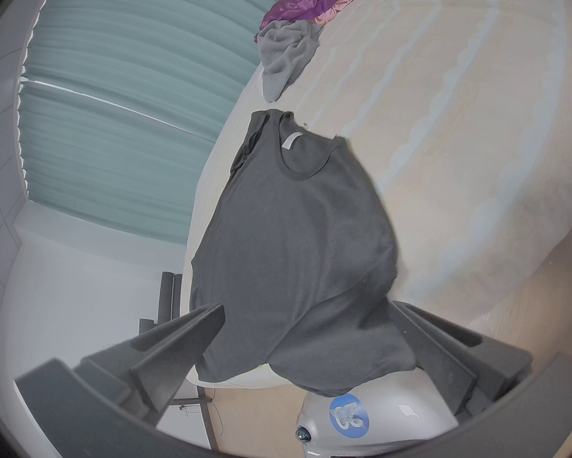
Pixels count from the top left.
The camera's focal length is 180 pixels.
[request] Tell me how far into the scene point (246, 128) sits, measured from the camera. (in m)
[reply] 0.530 meters
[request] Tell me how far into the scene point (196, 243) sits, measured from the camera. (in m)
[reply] 0.768 meters
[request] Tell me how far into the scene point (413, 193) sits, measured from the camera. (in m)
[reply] 0.108 meters
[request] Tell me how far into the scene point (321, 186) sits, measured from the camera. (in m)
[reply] 0.181 meters
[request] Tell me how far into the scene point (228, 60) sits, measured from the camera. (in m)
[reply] 1.041 meters
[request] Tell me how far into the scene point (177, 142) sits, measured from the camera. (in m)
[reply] 1.459 meters
